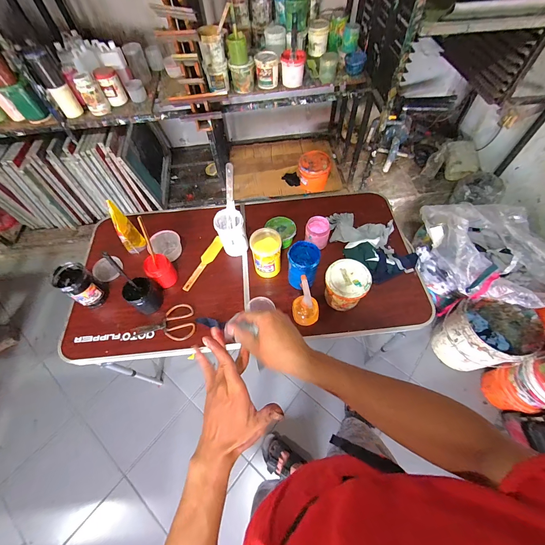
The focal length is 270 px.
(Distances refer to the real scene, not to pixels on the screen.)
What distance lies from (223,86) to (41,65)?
31.07 inches

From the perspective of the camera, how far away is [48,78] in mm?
1209

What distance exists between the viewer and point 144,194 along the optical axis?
1.716m

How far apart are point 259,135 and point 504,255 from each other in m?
1.863

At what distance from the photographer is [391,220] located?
3.339 ft

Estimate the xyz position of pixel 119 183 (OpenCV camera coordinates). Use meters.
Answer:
(-0.926, -0.537, 1.630)

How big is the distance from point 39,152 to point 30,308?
909 millimetres

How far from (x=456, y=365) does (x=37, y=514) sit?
6.606 feet

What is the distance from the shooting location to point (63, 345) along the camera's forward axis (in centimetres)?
85.0

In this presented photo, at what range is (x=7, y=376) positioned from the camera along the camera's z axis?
1478 mm

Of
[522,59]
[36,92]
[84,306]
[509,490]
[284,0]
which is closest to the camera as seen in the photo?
[509,490]

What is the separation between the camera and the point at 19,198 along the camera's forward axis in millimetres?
1631

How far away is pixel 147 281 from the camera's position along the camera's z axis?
0.840 meters

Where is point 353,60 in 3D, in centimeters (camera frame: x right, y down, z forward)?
(41.5, -108.0, 137.4)

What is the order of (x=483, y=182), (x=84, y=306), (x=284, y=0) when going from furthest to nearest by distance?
1. (x=483, y=182)
2. (x=284, y=0)
3. (x=84, y=306)

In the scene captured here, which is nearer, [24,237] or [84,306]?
[84,306]

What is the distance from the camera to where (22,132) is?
1393 mm

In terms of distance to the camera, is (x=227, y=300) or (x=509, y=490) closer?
(x=509, y=490)

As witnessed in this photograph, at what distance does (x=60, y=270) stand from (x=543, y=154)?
215.4cm

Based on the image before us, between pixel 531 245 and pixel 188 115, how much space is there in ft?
5.440

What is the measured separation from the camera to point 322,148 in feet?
7.031

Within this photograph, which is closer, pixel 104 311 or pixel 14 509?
pixel 104 311

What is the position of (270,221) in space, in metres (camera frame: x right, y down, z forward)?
(-0.006, -0.186, 0.978)
